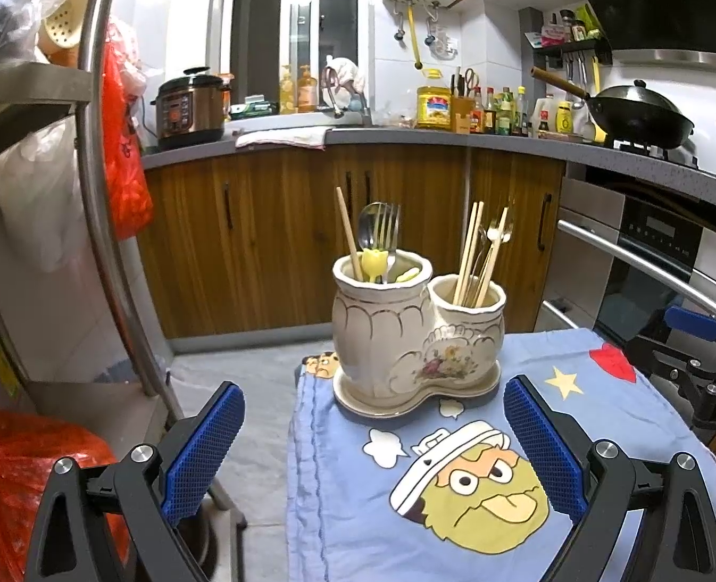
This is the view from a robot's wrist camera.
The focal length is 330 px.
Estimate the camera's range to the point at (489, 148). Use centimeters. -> Depth: 93.4 centimeters.
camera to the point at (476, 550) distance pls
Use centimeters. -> Somewhere near 17.9 centimeters.
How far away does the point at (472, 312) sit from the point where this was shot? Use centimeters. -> Its depth is about 27.9 centimeters.
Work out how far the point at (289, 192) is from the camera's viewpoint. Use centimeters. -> 102.6 centimeters, roughly.
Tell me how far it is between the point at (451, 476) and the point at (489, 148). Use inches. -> Best guess: 39.1 inches.
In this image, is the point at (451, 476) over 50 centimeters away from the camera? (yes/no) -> No.
